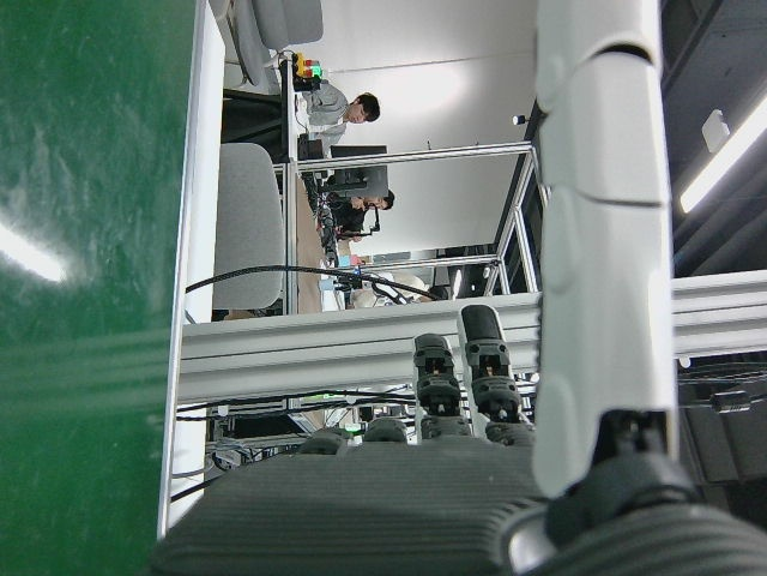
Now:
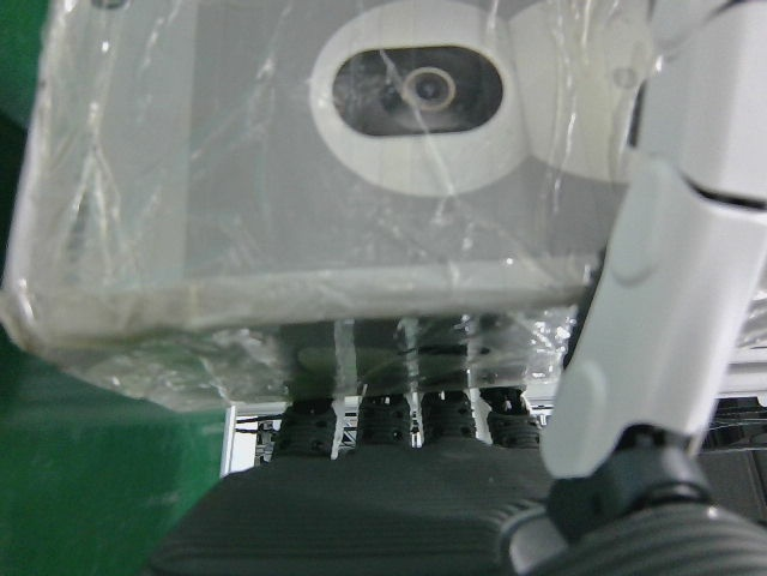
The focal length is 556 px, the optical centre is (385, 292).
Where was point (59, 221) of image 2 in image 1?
out of view
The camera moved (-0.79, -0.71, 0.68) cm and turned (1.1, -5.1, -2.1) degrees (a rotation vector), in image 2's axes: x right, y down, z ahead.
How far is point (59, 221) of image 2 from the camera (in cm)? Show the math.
Match in image 1: out of view, so can't triangulate
Estimated depth ≈ 9.9 cm
